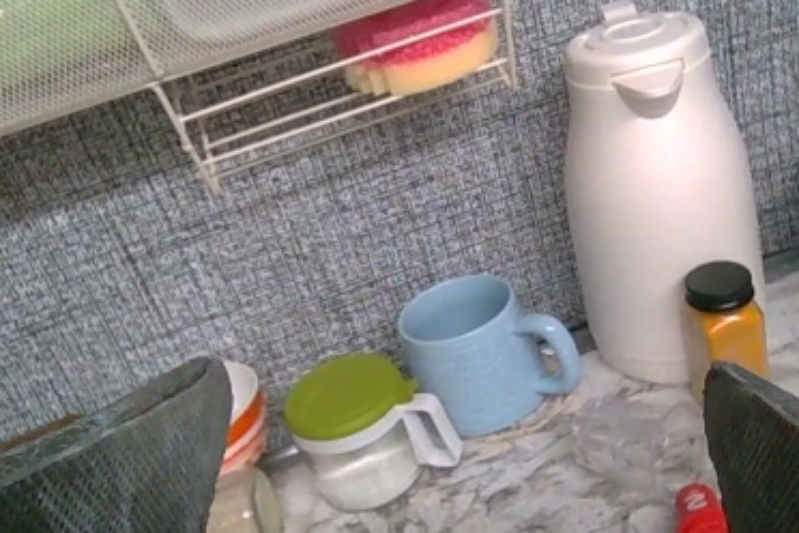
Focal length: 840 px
Quick sanity check: is the red capsule closer than 600 mm to the end effector tips? Write 1 for yes and 0 for no. Answer: 1
